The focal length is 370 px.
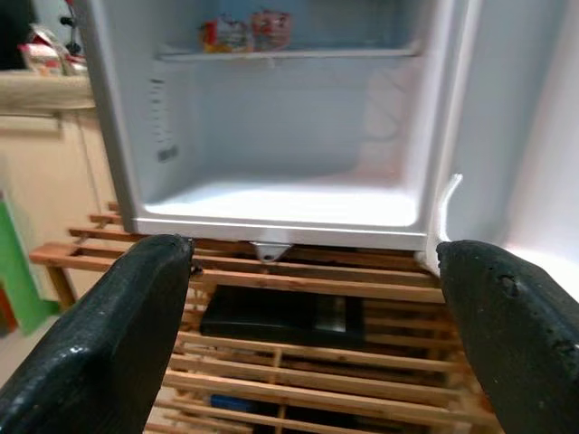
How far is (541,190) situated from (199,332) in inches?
19.68

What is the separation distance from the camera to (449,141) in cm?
32.2

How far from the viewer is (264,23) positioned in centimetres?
49.4

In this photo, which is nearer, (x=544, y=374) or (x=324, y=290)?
(x=544, y=374)

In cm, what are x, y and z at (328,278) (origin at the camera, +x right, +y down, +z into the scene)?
(4.6, 7.6, 42.5)

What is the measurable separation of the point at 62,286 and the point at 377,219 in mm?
418

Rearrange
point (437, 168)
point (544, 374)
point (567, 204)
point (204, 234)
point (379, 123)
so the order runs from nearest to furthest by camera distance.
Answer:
point (544, 374), point (567, 204), point (437, 168), point (204, 234), point (379, 123)

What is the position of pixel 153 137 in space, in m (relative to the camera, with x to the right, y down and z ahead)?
(-0.181, -0.101, 0.490)

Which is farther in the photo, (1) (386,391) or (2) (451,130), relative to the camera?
(1) (386,391)

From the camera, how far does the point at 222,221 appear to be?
475 mm

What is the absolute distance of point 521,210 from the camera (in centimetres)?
29.7

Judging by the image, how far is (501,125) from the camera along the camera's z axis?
0.278m

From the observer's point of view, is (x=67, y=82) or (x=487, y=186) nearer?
(x=487, y=186)

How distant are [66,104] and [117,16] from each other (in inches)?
23.99

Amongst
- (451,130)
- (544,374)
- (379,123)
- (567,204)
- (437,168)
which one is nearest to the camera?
(544,374)

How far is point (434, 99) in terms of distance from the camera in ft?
1.292

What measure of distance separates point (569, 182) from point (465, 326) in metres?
0.241

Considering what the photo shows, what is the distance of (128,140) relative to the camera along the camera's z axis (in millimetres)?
444

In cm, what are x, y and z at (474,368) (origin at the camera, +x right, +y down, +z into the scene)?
(4.2, 3.5, 8.3)

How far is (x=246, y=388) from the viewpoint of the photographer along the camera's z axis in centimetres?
51.5

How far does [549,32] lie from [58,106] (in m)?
1.007

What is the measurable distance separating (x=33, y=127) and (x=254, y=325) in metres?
0.830

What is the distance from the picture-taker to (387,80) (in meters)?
0.549
